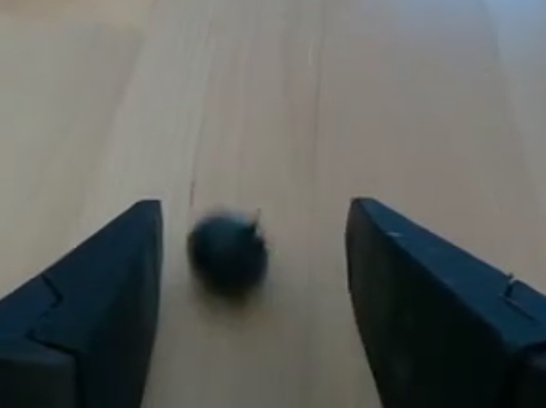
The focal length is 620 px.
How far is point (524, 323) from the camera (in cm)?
6.3
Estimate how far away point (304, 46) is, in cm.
15.5
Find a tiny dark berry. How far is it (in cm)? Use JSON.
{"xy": [230, 252], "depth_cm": 10.9}
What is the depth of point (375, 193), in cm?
12.4
